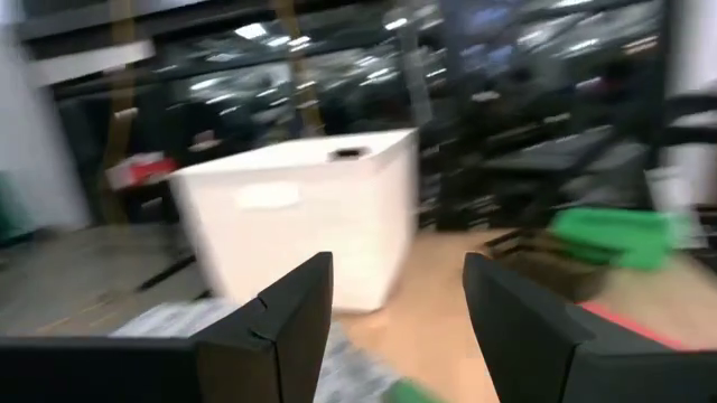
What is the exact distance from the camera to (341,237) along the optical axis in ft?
1.50

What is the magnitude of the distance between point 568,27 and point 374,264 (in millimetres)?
561

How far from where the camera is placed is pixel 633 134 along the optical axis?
26.20 inches

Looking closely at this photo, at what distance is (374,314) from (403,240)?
0.560 ft

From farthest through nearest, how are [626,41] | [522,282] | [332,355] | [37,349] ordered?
1. [626,41]
2. [332,355]
3. [522,282]
4. [37,349]

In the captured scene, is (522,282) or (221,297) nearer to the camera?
(522,282)

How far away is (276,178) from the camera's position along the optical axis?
432 millimetres

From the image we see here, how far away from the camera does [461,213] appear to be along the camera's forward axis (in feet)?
2.53

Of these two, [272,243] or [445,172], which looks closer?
[272,243]

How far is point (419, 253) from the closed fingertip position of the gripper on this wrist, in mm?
566

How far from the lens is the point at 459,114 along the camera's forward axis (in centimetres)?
72.2

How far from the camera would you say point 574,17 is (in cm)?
64.1

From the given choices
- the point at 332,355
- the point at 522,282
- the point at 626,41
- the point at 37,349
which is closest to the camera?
the point at 37,349

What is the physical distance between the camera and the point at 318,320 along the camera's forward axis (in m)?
0.09

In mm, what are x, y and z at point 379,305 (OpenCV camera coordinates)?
(24, 138, 500)

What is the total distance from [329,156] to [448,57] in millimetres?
305

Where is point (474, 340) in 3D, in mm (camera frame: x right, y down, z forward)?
(127, 153, 406)

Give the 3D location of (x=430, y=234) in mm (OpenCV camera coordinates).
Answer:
(141, 60, 744)

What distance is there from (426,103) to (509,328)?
706 millimetres

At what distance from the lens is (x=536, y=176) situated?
72.4 centimetres

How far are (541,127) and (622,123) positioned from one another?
139 mm

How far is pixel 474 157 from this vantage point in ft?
2.42

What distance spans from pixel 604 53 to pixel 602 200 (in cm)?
27.5

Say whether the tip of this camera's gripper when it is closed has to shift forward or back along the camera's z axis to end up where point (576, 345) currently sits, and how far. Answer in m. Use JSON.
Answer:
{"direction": "back", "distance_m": 0.051}

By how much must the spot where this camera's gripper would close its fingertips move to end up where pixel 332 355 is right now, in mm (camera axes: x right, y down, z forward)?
(-44, 155, 309)

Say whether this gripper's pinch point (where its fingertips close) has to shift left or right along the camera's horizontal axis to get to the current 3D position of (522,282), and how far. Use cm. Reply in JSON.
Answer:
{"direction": "right", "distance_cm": 2.8}
